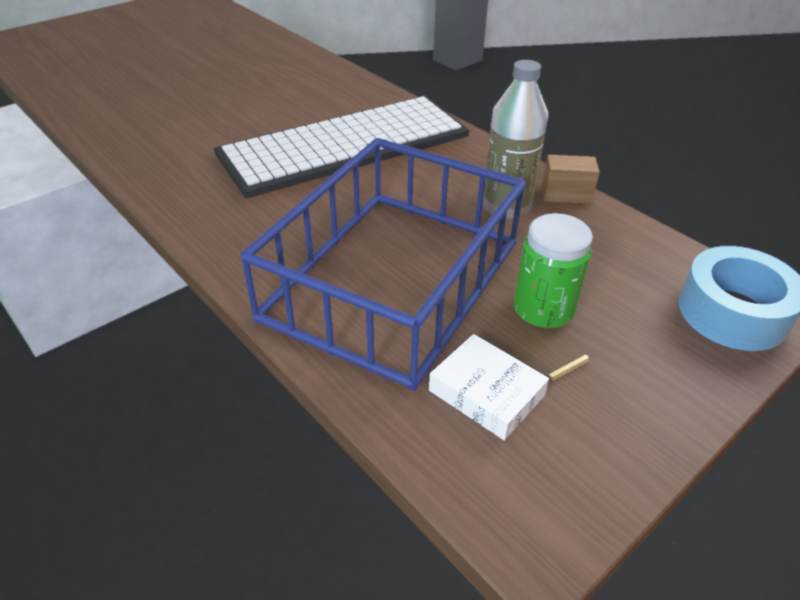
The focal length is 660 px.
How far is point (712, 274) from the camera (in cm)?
73.1
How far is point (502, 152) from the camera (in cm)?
79.4
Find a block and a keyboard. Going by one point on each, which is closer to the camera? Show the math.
Block: pixel (570, 179), depth ~ 85.5 cm
Keyboard: pixel (334, 144), depth ~ 95.3 cm
Comparison: 85.5 < 95.3
Answer: block
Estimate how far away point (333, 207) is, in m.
0.769
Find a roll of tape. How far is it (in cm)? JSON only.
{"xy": [732, 313], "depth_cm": 66.3}
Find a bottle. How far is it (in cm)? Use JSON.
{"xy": [516, 138], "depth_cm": 77.5}
